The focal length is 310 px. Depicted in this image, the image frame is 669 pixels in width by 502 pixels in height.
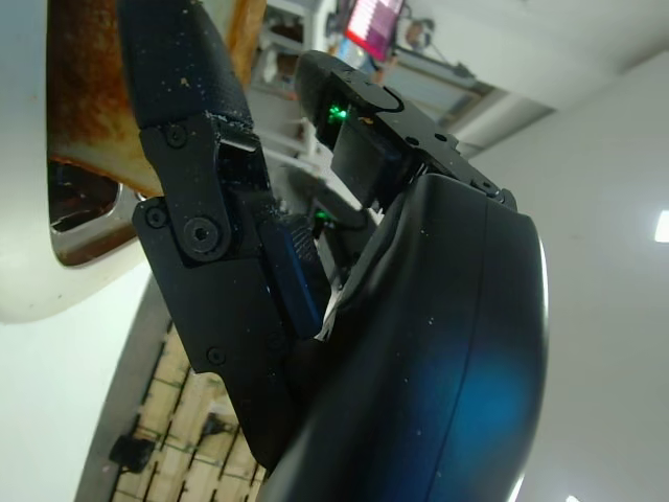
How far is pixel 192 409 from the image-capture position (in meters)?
3.62

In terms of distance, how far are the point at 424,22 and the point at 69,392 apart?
10.635 feet

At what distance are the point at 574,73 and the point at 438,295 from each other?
11.985ft

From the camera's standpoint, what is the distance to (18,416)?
0.32m

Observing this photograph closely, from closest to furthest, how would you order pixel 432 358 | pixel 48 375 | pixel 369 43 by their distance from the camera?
pixel 432 358, pixel 48 375, pixel 369 43

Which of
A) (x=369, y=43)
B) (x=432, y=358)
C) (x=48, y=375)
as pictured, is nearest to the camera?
(x=432, y=358)

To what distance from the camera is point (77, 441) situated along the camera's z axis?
0.48 meters

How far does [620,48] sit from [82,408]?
3671mm

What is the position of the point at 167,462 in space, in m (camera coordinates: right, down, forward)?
(-1.778, 2.485, 3.559)

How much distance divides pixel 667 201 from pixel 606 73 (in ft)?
4.30

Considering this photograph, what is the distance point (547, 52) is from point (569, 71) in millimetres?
292

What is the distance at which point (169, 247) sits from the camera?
0.243 ft

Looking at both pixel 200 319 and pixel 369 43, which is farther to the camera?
pixel 369 43

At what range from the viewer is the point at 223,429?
3641 millimetres

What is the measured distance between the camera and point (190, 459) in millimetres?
3581

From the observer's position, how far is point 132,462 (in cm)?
333.5

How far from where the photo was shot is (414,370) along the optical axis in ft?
0.19

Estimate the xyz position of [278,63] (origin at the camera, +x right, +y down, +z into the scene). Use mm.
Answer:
(-372, -1526, 2624)

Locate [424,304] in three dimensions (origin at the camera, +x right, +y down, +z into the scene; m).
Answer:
(0.020, 0.012, 0.062)

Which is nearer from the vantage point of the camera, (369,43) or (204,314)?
(204,314)

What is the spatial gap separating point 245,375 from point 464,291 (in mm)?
54

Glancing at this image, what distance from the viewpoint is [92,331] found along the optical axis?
1.335 ft
